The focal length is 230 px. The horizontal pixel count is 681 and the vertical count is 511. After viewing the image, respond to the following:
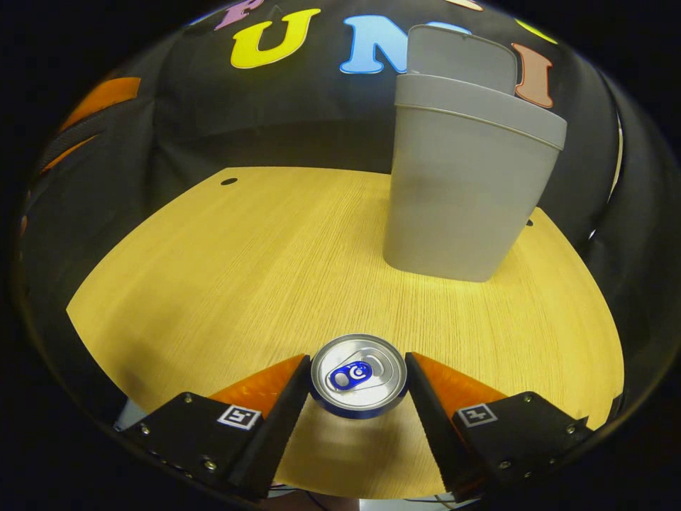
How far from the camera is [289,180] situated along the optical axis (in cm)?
59.3

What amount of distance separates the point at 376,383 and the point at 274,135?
0.751 metres

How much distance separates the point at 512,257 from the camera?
0.343 metres

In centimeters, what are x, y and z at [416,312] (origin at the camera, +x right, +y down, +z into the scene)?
(9.5, 8.1, 26.3)

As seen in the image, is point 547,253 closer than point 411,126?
No

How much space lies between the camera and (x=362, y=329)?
0.800ft

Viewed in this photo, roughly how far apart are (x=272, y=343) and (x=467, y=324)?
23.7 cm

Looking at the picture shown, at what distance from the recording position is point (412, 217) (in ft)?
0.877

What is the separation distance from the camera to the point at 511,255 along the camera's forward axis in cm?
34.8

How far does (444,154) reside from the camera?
7.70 inches

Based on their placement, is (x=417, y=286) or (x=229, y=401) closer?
(x=229, y=401)

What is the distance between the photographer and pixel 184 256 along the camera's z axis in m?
0.340

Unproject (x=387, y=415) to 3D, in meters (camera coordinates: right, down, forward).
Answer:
(0.042, 0.175, 0.163)

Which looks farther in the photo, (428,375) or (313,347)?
(313,347)

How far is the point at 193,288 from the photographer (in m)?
0.285

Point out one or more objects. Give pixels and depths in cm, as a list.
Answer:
- pop can (358, 376): 11.4 cm
- wooden table (220, 270): 31.7 cm
- grey desktop bin (461, 191): 21.8 cm

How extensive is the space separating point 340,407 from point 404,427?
11.8cm

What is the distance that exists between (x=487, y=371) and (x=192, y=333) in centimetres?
36.1
